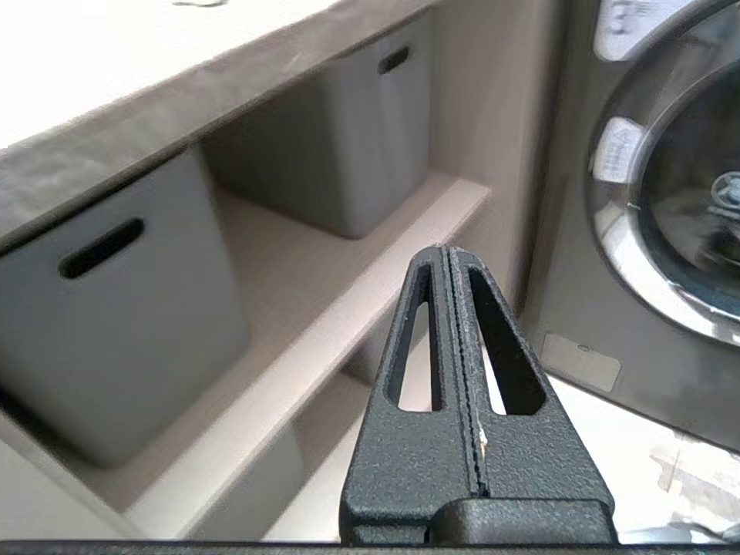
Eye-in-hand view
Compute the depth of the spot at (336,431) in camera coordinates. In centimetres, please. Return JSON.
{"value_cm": 100.5}
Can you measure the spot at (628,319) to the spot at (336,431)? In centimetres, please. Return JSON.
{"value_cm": 59.8}
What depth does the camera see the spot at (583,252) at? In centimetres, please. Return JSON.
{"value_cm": 85.2}
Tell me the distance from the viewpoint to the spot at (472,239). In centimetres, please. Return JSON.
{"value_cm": 99.2}
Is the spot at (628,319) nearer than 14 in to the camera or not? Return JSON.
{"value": false}
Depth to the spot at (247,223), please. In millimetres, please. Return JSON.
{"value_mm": 879}
